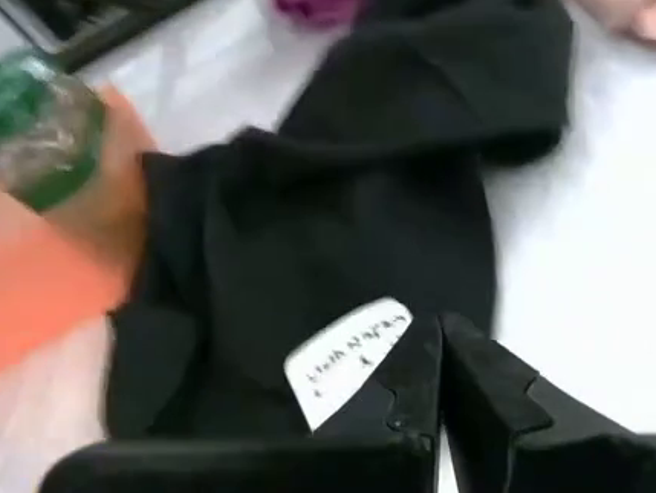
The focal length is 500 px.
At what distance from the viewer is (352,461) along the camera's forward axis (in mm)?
34

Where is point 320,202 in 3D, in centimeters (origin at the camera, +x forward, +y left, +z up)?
(21.9, 0.2, 1.9)

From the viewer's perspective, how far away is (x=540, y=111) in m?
0.199

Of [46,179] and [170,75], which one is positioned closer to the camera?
[46,179]

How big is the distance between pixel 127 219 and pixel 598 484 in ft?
0.883

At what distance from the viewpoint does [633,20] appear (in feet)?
0.751

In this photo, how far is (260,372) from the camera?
0.195m

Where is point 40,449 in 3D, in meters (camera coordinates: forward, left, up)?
(0.254, 0.135, -0.096)

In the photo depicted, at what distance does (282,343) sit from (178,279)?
0.264 ft

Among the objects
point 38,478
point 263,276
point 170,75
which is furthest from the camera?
point 170,75

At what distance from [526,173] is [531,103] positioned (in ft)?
0.108

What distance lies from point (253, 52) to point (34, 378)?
30.7cm

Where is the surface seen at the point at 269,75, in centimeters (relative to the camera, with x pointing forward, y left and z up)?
(40.6, 4.5, 13.6)

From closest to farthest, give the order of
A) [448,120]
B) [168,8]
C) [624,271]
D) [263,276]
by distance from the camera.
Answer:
[624,271] → [448,120] → [263,276] → [168,8]

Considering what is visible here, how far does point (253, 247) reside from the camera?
233 mm

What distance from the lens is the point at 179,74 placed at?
1.647 feet

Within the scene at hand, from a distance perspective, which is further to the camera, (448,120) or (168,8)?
(168,8)

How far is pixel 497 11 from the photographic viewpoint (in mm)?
203

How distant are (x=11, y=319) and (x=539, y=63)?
30.1 cm

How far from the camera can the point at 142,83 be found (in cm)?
53.4

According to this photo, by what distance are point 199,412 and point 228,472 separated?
177mm

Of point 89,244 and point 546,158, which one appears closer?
point 546,158

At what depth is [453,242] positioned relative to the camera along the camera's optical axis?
19.4cm
